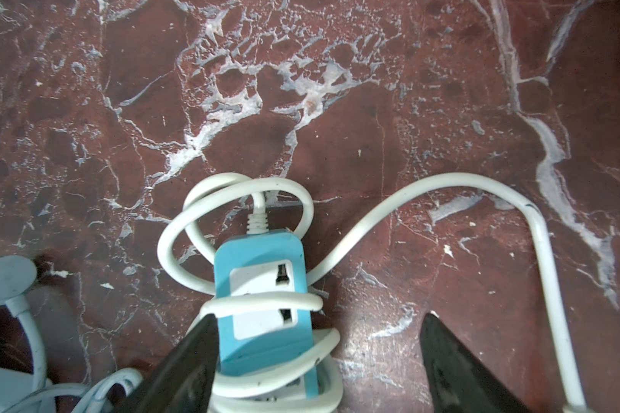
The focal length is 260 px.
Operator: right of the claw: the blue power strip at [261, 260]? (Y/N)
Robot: N
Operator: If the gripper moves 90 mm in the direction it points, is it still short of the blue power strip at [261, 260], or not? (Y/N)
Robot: N
